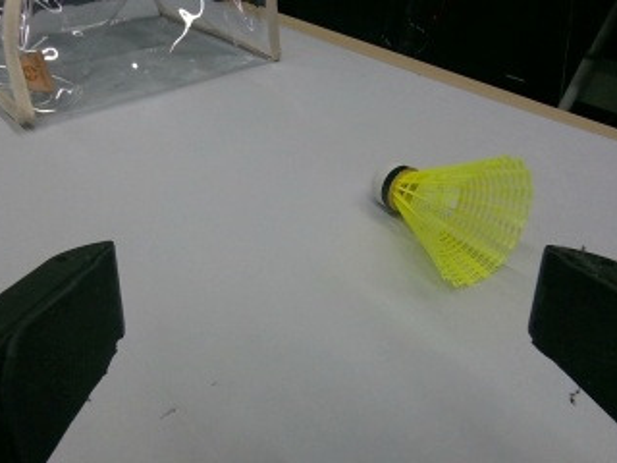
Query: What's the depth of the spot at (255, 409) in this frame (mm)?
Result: 155 mm
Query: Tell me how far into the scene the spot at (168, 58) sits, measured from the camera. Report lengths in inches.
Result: 16.0 in
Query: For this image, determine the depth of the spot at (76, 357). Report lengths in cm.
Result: 6.7 cm
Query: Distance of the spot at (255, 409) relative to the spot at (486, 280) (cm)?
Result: 13.4 cm
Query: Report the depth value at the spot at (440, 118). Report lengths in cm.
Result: 35.7 cm
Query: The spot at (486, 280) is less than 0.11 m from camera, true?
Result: No
